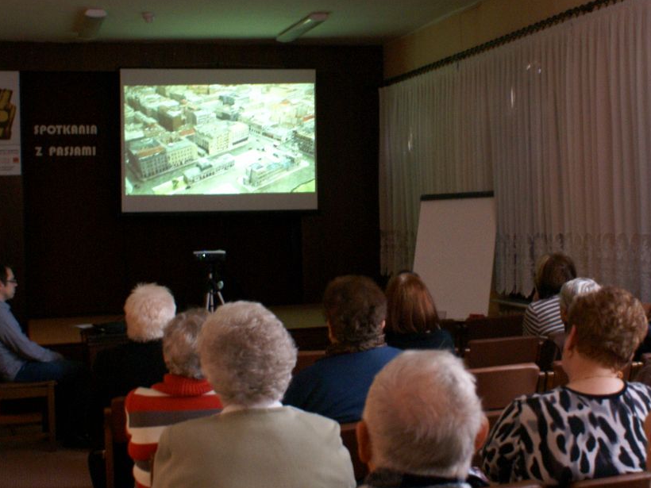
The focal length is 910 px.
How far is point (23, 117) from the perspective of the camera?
9.73 m

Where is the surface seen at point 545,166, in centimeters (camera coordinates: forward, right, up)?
(695, 169, 60)

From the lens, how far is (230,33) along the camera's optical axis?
30.7 ft

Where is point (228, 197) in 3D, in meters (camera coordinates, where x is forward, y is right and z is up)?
(9.44, -1.00, 0.48)

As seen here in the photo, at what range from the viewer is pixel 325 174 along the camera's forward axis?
10230 mm

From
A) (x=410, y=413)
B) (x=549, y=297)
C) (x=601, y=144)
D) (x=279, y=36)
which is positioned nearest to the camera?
(x=410, y=413)

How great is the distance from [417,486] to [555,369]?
244cm

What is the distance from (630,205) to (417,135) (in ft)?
11.0

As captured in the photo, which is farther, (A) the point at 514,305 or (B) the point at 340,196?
(B) the point at 340,196

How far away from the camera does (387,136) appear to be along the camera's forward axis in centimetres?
973

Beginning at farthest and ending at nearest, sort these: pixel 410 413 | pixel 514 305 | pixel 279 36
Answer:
pixel 279 36
pixel 514 305
pixel 410 413

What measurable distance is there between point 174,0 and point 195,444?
6.39m

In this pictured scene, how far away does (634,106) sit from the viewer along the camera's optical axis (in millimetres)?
5907

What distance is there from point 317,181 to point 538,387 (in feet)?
19.9

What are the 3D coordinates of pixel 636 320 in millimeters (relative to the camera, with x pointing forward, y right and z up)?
(2306, 799, -196)

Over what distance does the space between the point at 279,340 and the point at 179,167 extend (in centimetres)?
730

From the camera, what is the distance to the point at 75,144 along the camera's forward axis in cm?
985

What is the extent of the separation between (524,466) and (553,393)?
0.19 metres

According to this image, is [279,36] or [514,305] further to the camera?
[279,36]

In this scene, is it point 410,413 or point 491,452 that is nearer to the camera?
point 410,413

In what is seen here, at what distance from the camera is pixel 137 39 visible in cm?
960

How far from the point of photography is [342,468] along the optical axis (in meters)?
2.11

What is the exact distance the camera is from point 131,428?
9.35 ft
